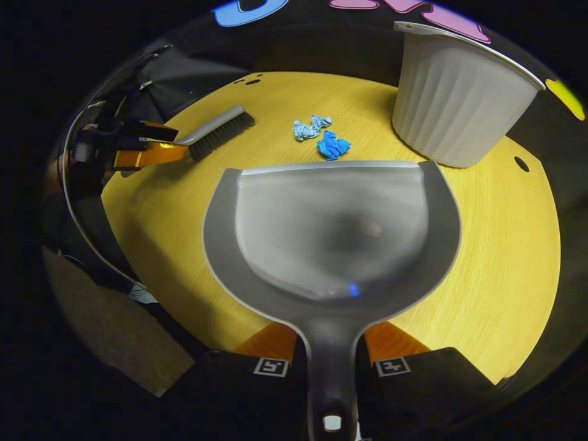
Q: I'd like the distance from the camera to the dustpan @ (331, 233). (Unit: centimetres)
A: 17.1 centimetres.
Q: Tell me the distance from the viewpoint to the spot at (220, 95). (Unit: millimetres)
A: 517 millimetres.
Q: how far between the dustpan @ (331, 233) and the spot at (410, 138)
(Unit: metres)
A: 0.237 metres.
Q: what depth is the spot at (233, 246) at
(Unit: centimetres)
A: 17.4 centimetres.
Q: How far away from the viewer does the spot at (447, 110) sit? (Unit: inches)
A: 5.8 inches.
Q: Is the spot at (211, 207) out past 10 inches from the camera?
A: No.
